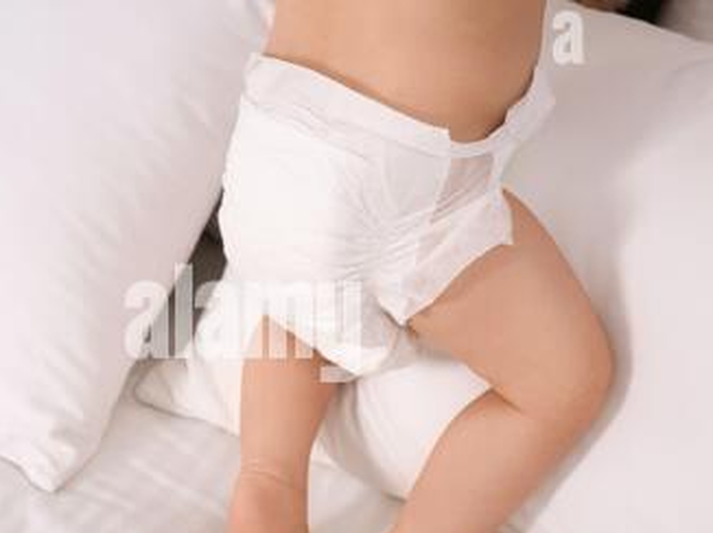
Prompt: Edge to edge, how wide is the diaper located at x=355, y=208 (mm)?
Response: 220 mm.

Prompt: What's the depth of the diaper located at x=355, y=208 in this frame (mm)?
Response: 1002 mm.

